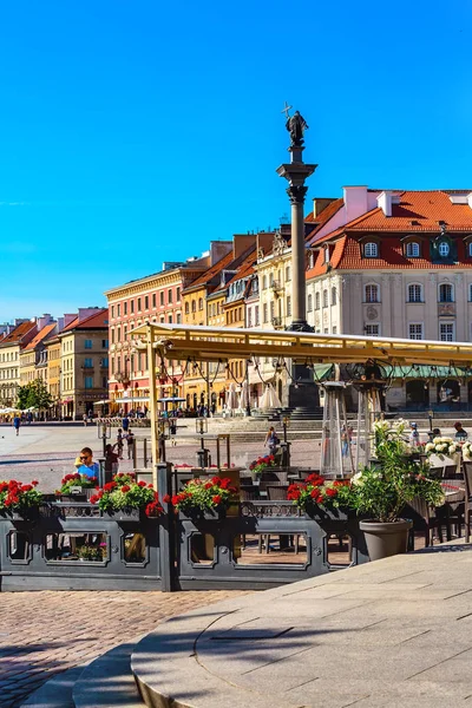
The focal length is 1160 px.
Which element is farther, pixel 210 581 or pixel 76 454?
pixel 76 454

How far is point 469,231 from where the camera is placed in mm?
72750

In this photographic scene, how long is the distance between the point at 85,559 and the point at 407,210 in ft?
215

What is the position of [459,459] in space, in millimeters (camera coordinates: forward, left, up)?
(18297, -3514, -1659)

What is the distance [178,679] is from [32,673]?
177 centimetres

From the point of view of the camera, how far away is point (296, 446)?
3988cm

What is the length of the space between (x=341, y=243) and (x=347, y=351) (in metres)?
56.1

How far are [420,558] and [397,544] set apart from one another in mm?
261

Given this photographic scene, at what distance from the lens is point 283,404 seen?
2039 inches

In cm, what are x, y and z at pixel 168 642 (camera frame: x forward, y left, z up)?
(722, 42, -179)

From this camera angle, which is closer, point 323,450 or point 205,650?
point 205,650

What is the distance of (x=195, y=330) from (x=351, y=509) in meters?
4.67

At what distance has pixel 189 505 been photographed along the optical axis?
10.8 m

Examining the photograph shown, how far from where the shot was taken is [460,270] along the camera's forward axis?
238 feet

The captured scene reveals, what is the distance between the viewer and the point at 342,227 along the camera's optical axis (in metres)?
74.8

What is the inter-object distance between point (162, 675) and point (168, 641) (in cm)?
91

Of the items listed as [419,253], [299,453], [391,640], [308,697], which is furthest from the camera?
[419,253]

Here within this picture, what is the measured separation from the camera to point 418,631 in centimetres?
695

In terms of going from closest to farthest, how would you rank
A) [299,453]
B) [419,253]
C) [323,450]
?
[323,450] → [299,453] → [419,253]

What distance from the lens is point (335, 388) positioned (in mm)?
16844

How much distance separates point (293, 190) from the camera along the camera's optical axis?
50125 mm

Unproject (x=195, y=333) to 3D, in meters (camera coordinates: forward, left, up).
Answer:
(14.59, 0.51, 0.26)

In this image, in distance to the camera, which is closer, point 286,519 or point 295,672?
point 295,672
